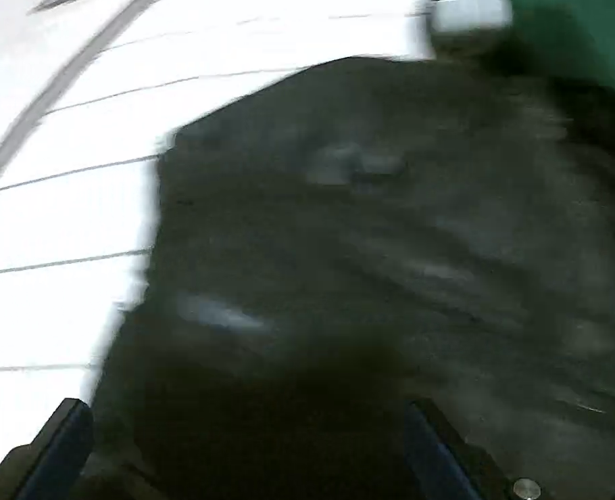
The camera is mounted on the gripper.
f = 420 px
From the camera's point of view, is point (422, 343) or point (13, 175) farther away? point (13, 175)
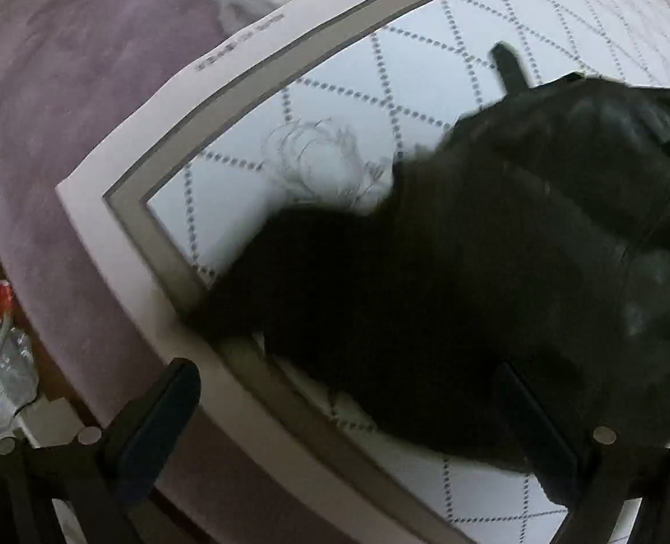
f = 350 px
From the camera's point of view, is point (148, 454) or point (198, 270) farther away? point (198, 270)
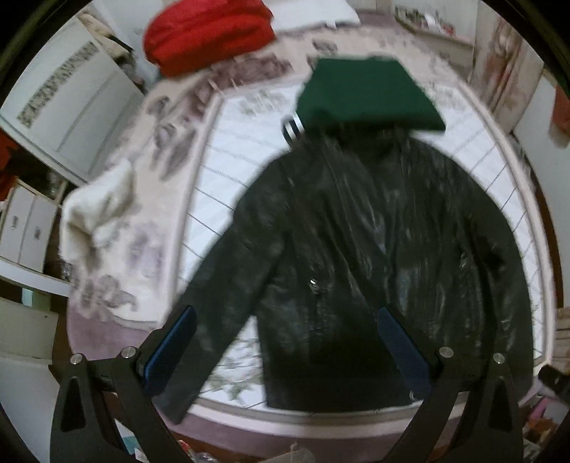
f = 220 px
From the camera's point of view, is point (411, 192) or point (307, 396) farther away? point (411, 192)
